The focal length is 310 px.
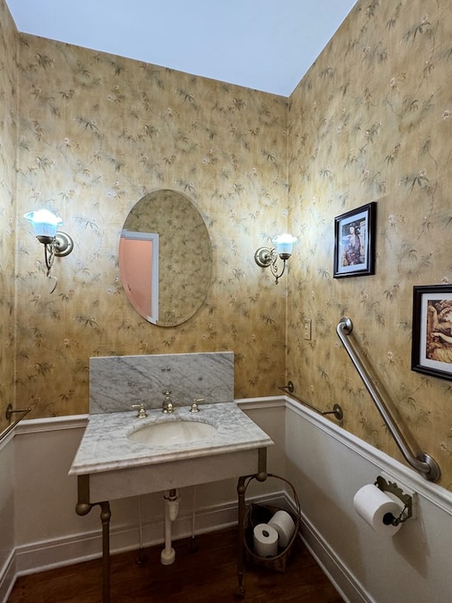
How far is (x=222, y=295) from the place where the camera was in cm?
191

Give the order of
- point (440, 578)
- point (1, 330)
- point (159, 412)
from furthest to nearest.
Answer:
point (159, 412)
point (1, 330)
point (440, 578)

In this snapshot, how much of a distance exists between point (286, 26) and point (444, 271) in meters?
1.45

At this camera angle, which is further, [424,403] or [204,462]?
[204,462]

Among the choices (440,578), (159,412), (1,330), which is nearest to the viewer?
(440,578)

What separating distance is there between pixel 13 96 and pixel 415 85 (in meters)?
1.80

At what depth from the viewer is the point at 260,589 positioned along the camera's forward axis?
4.84 ft

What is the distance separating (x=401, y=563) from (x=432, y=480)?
1.34 ft

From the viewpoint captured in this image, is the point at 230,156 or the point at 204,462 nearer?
the point at 204,462

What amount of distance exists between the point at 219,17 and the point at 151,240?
113 cm

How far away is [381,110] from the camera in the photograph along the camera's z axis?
1.29 m

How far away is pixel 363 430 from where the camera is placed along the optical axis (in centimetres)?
136

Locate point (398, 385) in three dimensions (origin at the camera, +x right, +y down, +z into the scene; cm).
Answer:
(68, 33, 119)

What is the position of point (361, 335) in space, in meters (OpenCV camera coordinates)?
(0.62, 0.16, 1.38)

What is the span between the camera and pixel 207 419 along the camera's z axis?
1.62m

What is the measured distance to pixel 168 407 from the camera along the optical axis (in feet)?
5.55

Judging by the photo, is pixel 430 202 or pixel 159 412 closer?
pixel 430 202

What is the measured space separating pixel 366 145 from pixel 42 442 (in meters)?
2.16

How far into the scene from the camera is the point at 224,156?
1.91 metres

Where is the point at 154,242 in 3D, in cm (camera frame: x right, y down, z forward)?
(-42, -34, 180)

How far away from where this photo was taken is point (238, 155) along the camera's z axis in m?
1.94

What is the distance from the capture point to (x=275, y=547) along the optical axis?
1603 millimetres

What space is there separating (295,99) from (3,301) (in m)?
2.04
